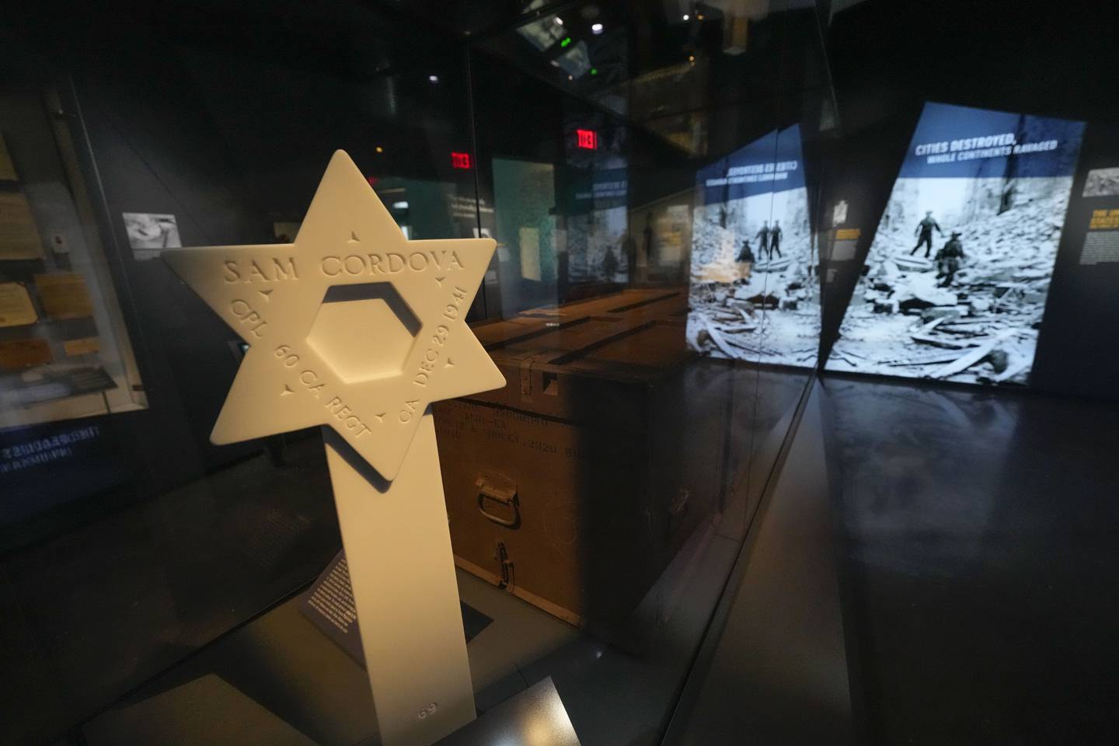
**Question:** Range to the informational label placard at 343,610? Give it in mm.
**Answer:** Approx. 1064 mm

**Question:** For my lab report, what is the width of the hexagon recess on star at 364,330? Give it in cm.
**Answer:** Approx. 12.5 cm

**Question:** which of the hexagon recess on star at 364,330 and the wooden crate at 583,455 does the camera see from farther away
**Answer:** The wooden crate

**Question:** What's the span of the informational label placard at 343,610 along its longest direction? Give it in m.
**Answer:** Approx. 0.380 m

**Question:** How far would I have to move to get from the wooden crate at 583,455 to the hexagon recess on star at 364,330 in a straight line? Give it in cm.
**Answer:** Approx. 55.5 cm

